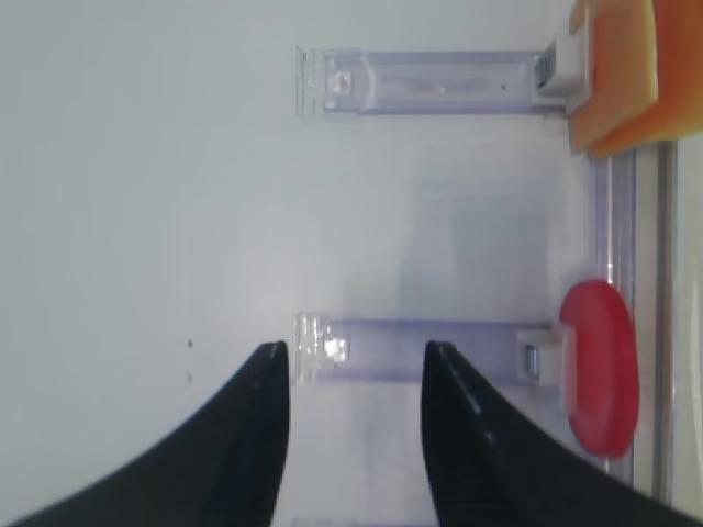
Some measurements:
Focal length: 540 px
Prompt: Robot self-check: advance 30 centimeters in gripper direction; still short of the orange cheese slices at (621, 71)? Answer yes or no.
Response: no

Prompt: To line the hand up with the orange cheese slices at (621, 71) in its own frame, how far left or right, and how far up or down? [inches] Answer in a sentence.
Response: To line the gripper up with the orange cheese slices at (621, 71) in its own frame, it should move 4.7 inches right and 2.0 inches up.

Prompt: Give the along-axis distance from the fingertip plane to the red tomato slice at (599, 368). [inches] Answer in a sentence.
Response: Measured along the approach axis, the fingertips are short of the red tomato slice at (599, 368) by 4.1 inches.

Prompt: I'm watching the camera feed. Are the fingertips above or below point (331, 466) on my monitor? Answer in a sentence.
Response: The fingertips appear above point (331, 466) in the picture.

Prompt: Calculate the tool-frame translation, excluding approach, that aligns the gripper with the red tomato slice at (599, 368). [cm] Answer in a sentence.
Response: The sideways and vertical offset from the gripper's axis to the red tomato slice at (599, 368) is 11.1 centimeters right and 7.3 centimeters down.

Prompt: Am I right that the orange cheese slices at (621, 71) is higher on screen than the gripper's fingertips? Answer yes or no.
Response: Yes.

